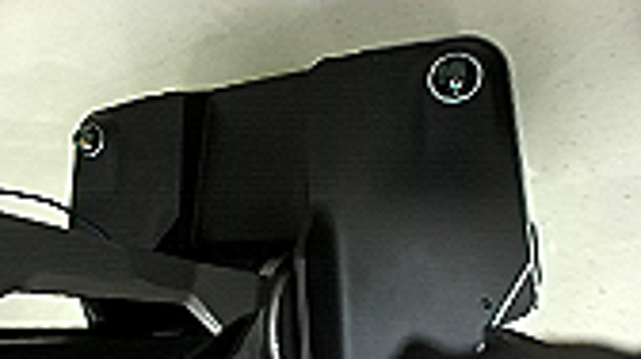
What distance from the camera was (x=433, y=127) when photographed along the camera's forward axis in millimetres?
383

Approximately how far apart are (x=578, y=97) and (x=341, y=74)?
0.43 meters

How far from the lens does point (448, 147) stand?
1.241ft

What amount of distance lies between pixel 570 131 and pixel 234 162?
0.54 metres

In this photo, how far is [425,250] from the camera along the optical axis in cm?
37.4

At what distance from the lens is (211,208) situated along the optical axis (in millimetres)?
502

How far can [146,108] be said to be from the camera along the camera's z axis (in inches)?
20.90

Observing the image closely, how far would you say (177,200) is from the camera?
485 mm

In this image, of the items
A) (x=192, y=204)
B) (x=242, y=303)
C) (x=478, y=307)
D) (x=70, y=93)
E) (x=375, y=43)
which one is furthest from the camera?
(x=70, y=93)

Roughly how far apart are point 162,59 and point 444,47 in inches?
28.90

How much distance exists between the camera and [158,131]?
517 millimetres

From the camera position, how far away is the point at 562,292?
564 mm

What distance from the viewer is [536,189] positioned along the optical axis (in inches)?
22.92

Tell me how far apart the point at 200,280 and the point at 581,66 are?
0.66m

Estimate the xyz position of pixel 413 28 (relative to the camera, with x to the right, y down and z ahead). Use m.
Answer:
(0.185, -0.296, 0.677)

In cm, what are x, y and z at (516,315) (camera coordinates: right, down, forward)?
(20.4, 14.1, 35.7)

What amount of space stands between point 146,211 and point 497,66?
490 mm

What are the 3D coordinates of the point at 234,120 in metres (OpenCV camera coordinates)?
(-0.128, -0.090, 0.524)

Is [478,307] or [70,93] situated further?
[70,93]

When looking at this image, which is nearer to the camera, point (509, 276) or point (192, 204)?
point (509, 276)

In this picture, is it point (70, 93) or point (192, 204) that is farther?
point (70, 93)

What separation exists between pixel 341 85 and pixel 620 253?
514mm

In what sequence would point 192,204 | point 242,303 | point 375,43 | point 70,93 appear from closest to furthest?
point 242,303 → point 192,204 → point 375,43 → point 70,93
